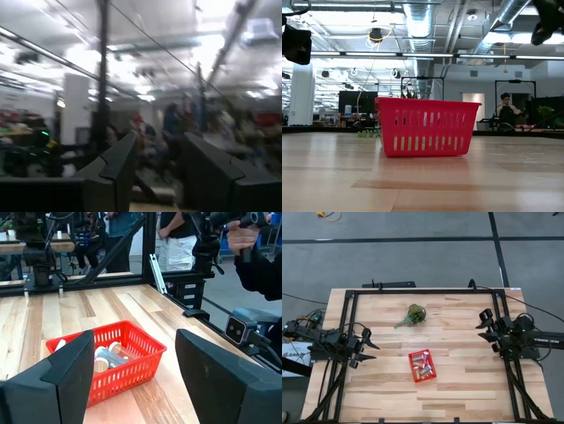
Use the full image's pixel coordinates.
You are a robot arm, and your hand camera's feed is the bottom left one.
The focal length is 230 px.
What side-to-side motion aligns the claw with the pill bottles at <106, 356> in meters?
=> 0.03 m left
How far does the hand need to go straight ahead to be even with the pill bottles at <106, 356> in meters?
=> approximately 0.21 m
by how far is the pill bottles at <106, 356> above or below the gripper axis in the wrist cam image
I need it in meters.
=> 0.15 m down
